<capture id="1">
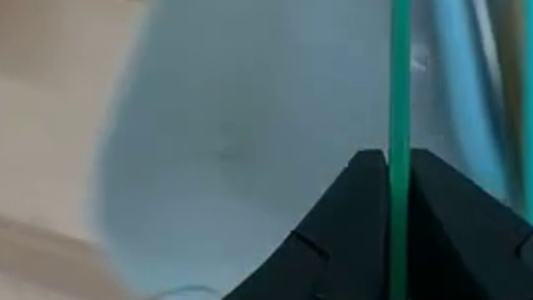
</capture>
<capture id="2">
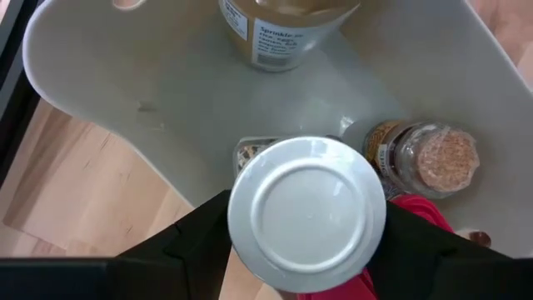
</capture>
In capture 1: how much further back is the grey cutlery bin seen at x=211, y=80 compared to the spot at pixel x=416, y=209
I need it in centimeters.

Something like 12.6 cm.

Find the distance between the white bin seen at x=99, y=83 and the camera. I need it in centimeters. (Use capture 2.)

Looks like 11.6 cm.

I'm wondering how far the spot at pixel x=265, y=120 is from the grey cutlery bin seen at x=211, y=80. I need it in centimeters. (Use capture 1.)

Looks like 2.2 cm.

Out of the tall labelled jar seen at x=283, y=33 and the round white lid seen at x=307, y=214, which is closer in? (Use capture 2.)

The nearer one is the round white lid.

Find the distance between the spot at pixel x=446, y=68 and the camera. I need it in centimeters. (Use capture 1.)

18.2 cm, roughly.

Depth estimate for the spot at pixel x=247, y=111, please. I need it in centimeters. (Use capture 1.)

It's about 21.2 cm away.

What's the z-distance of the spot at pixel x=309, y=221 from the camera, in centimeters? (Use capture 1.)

The depth is 8.0 cm.

